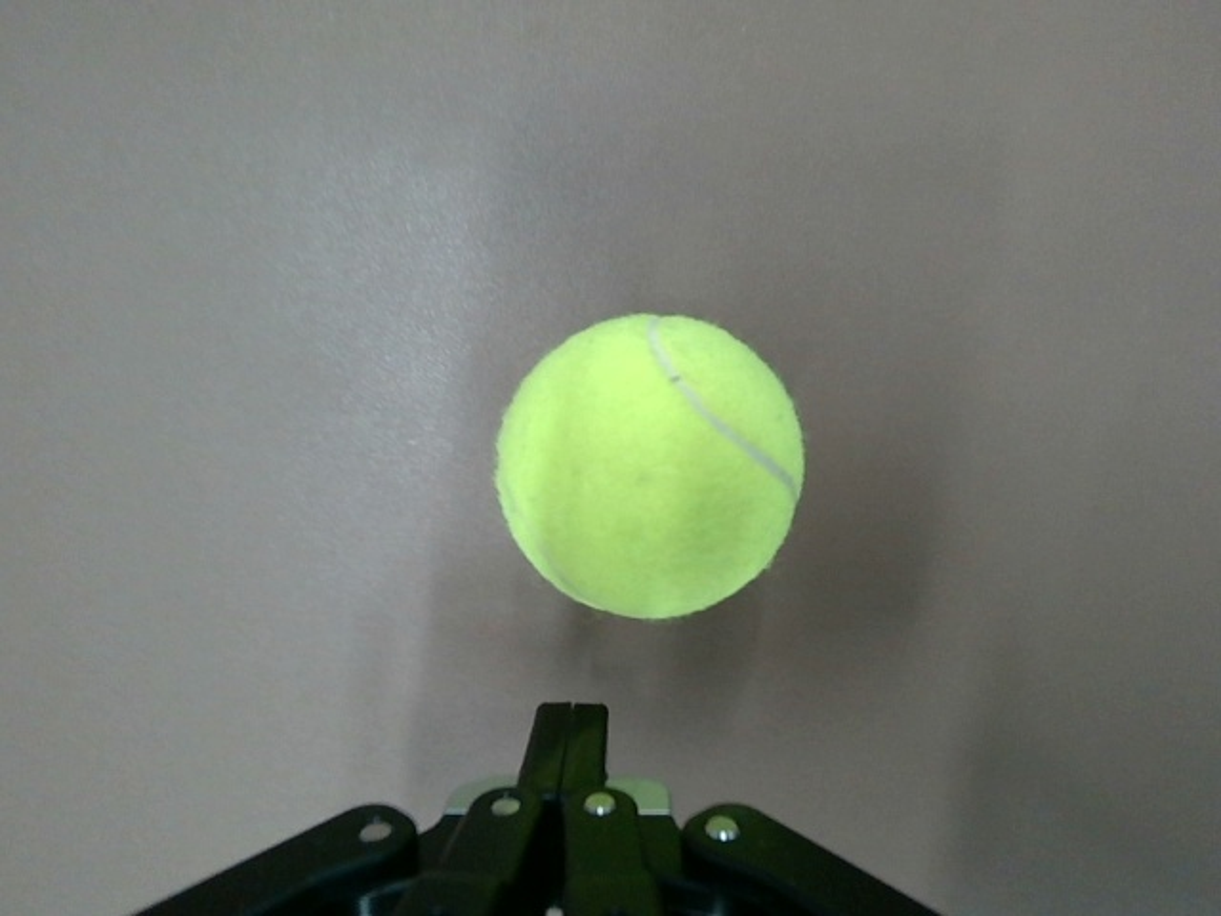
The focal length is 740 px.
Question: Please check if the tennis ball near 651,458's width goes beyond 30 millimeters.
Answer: yep

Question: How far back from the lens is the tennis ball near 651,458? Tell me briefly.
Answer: Estimated at 132 millimeters.

